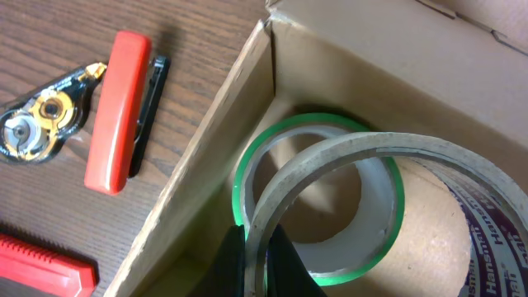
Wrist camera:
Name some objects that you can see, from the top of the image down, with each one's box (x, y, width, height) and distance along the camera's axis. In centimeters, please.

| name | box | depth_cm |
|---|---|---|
| cardboard box | [106, 0, 422, 296] | 9.6 |
| red utility knife | [84, 31, 67, 164] | 16.3 |
| green tape roll | [232, 113, 172, 173] | 14.5 |
| red utility knife | [0, 234, 97, 63] | 18.6 |

